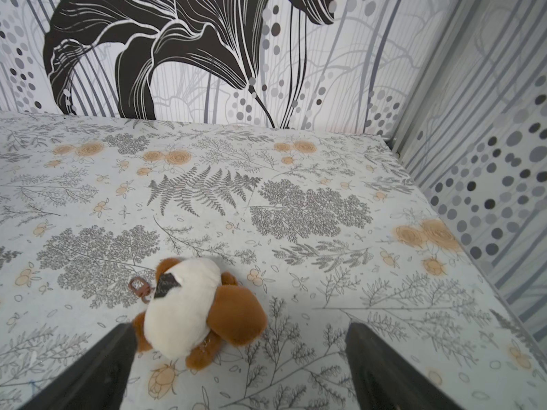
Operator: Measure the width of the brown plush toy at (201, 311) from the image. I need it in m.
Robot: The brown plush toy at (201, 311): about 0.079 m.
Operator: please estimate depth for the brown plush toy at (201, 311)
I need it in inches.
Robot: The camera is 6.6 in from the brown plush toy at (201, 311).
